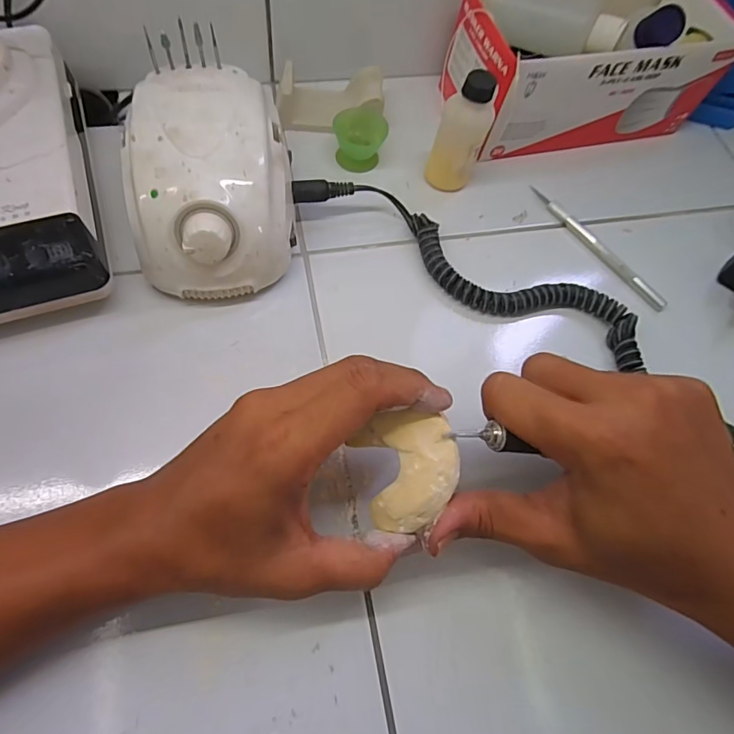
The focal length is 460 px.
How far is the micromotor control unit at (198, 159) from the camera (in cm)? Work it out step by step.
Edge pixels: (193, 22), (217, 300)
True span across the view ≈ 19.0 cm
Span in pixels = √((217 - 193)² + (300 - 22)²) = 279 px
Distance from the camera = focal length × true span / span in pixels = 460 × 19.0 / 279 = 31.3 cm
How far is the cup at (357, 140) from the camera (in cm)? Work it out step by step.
Edge pixels: (364, 103), (364, 172)
True span across the view ≈ 5.7 cm
Span in pixels = 172 - 103 = 69 px
Distance from the camera = focal length × true span / span in pixels = 460 × 5.7 / 69 = 38.0 cm
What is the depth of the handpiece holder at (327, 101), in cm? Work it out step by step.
Edge pixels: (276, 94), (383, 101)
True span across the view ≈ 9.1 cm
Span in pixels = √((383 - 276)² + (101 - 94)²) = 107 px
Distance from the camera = focal length × true span / span in pixels = 460 × 9.1 / 107 = 39.1 cm
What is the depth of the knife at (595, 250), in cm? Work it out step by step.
Edge pixels: (530, 187), (664, 308)
True span across the view ≈ 14.1 cm
Span in pixels = √((664 - 530)² + (308 - 187)²) = 181 px
Distance from the camera = focal length × true span / span in pixels = 460 × 14.1 / 181 = 35.8 cm
